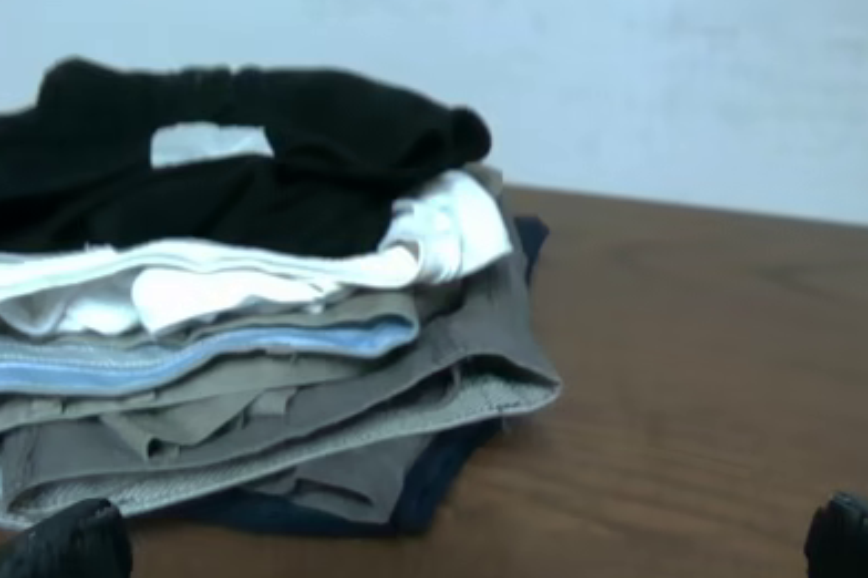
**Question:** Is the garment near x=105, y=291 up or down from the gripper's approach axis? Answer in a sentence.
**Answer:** Move down.

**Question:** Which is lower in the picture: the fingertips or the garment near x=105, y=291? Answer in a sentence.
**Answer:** In the picture, the fingertips appear lower than the garment near x=105, y=291.

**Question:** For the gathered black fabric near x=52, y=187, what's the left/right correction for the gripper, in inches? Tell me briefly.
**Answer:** Probably 5.8 inches left.

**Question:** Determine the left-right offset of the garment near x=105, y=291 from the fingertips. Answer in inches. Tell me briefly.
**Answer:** 4.8 inches left or so.

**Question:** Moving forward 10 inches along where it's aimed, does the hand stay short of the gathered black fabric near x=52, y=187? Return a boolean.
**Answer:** false

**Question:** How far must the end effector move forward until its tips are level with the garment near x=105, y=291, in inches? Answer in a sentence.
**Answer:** The garment near x=105, y=291 is 5.6 inches ahead.

